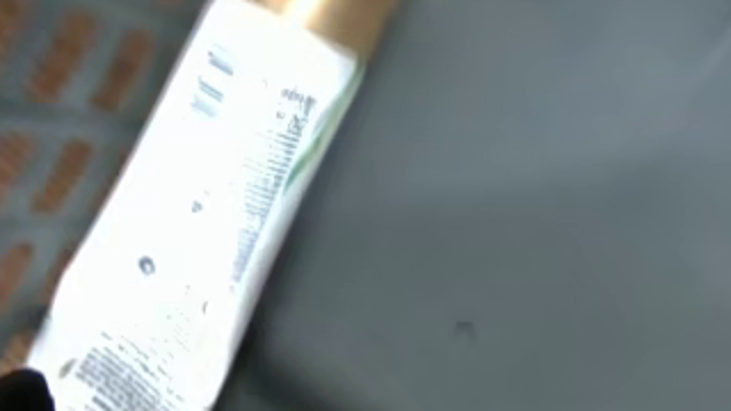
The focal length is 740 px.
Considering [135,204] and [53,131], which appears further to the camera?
[135,204]

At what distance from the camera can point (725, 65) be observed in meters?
0.204

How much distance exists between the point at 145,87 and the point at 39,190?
40 mm

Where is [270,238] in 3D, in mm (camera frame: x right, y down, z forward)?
(-27, 9, 220)

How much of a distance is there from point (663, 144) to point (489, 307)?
0.071 metres

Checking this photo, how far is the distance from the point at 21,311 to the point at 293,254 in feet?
0.273

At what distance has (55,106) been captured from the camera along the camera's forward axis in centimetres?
19.6

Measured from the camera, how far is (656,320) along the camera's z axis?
214mm

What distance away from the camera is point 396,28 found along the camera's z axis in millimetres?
231

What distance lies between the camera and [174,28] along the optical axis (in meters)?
0.214

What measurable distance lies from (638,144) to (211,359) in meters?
0.143

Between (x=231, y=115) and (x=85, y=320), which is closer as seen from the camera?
(x=231, y=115)

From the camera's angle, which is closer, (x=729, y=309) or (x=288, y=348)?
(x=729, y=309)

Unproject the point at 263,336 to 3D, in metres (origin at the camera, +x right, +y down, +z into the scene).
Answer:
(-0.033, 0.043, 0.250)

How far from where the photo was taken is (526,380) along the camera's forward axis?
227 mm

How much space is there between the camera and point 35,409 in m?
0.096

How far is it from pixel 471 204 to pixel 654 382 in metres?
0.075

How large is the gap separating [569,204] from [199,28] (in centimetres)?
11.9

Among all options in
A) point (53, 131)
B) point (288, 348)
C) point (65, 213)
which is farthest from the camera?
point (288, 348)

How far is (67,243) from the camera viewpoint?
0.233 meters

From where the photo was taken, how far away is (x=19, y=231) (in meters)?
0.212

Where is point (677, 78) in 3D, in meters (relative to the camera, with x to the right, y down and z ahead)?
(0.091, -0.037, 0.208)

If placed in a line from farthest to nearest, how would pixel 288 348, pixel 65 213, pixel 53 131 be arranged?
pixel 288 348, pixel 65 213, pixel 53 131
